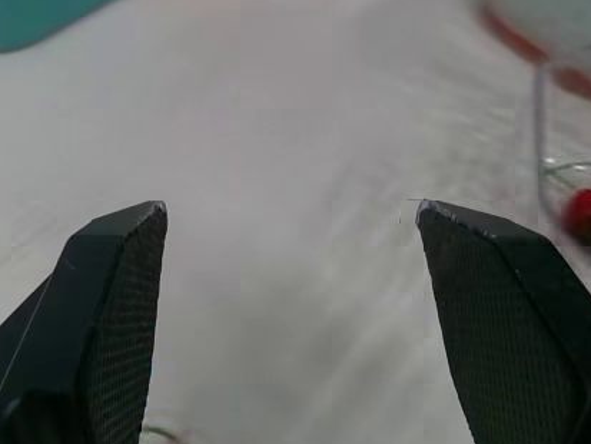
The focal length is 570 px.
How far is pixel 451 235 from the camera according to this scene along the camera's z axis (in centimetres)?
9.1

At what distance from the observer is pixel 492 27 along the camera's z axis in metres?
0.426

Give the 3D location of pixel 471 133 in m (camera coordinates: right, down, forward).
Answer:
(0.106, -0.054, 0.349)

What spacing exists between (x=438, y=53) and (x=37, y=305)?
0.381m

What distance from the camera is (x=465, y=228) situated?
0.282ft

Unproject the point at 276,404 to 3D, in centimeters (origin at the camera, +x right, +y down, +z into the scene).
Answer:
(-0.8, 7.3, 23.3)

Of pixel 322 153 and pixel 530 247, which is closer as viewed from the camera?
pixel 530 247

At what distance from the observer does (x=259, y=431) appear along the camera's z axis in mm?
225

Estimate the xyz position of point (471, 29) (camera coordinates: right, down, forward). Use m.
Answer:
(0.131, -0.143, 0.422)

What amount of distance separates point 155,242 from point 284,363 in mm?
166

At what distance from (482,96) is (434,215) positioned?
0.993 ft

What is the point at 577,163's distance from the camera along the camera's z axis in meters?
0.343

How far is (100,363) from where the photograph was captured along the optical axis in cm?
6.3

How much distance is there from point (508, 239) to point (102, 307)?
0.172 ft

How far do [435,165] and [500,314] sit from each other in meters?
0.261

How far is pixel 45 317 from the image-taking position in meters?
0.062

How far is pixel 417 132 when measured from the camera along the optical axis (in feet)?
1.129

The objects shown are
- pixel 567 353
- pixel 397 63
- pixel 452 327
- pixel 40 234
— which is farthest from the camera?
pixel 397 63

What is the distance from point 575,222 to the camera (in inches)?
11.75

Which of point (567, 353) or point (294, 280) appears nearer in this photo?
point (567, 353)

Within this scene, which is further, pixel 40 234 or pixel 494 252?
pixel 40 234

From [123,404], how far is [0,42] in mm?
344

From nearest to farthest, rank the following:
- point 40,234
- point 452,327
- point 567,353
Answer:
point 567,353 → point 452,327 → point 40,234
